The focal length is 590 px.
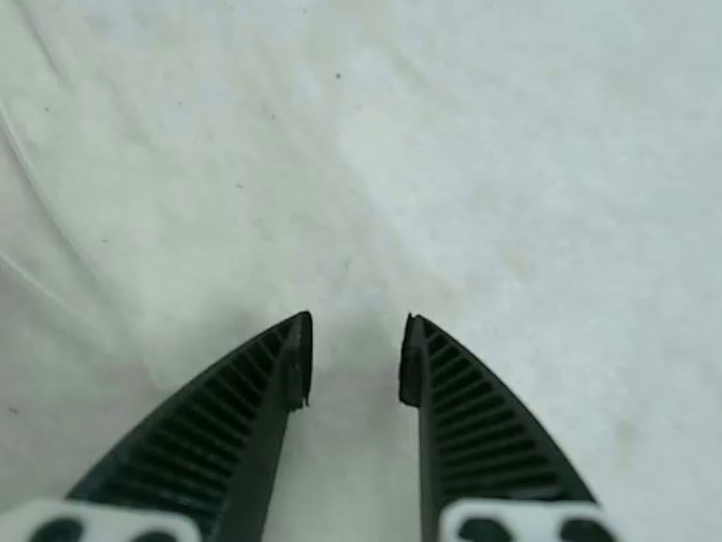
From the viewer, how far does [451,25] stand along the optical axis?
154 mm

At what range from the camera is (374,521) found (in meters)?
0.141

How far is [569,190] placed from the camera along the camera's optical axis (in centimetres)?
14.8

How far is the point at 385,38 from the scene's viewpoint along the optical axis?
154 mm

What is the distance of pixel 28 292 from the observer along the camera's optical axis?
0.493 ft

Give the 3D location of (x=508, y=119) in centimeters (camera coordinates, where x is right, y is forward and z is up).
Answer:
(3.7, 15.1, 3.8)

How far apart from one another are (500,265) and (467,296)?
11mm

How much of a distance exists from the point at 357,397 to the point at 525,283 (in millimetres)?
50

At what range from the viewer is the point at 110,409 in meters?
0.146

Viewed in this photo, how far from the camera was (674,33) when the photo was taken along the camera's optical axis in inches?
6.00

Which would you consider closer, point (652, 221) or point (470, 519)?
point (470, 519)

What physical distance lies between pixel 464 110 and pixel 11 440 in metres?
0.141

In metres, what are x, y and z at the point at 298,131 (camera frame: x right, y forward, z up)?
(-0.016, 0.152, 0.036)

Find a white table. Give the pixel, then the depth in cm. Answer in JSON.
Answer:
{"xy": [548, 127], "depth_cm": 15.0}

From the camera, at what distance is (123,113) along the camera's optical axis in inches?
6.07

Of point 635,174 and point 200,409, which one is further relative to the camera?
point 635,174
